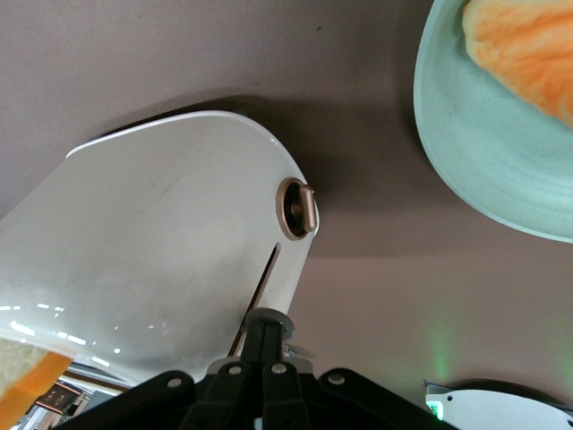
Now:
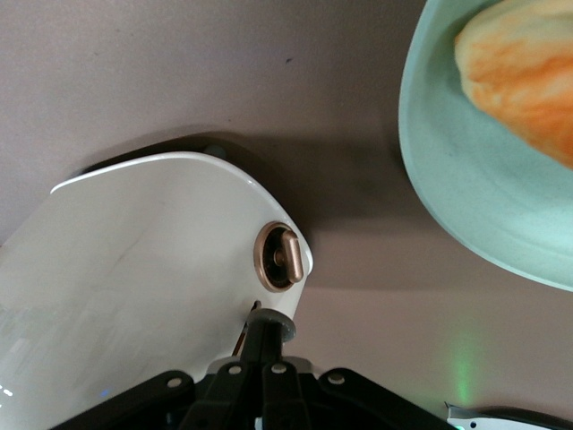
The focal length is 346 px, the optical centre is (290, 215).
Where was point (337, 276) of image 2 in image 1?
[337, 244]
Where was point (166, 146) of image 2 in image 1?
[194, 107]
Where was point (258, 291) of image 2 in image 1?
[278, 237]
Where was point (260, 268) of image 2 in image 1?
[282, 214]
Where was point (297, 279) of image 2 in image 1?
[311, 228]
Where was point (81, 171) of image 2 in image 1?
[101, 135]
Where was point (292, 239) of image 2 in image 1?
[308, 191]
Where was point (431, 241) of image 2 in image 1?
[426, 203]
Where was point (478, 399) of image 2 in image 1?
[454, 372]
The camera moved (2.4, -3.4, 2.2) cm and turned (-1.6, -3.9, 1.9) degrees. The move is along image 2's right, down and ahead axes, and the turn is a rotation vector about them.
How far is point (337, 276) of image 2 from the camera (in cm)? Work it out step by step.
In image 1: (337, 244)
Lens distortion: small
Without the rotation = (337, 244) rotated by (1.6, 3.9, -1.9) degrees = (362, 233)
Shift in y = 233 - 276 = -43 px
Pixels from centre = 233 - 215 = 18 px
Depth = (focal length × move down - pixels from centre × move ahead) / shift = (346 × (-3.4) - 18 × 2.2) / (-43) = (-1176.4 - 39.6) / (-43) = -1216 / (-43) = 28.3 cm
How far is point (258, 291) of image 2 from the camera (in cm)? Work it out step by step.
In image 1: (278, 237)
Lens distortion: small
Without the rotation = (278, 237) rotated by (1.6, 3.9, -1.9) degrees = (302, 227)
Shift in y = 227 - 291 = -64 px
Pixels from centre = 227 - 215 = 12 px
Depth = (focal length × move down - pixels from centre × move ahead) / shift = (346 × (-3.4) - 12 × 2.2) / (-64) = (-1176.4 - 26.4) / (-64) = -1202.8 / (-64) = 18.8 cm
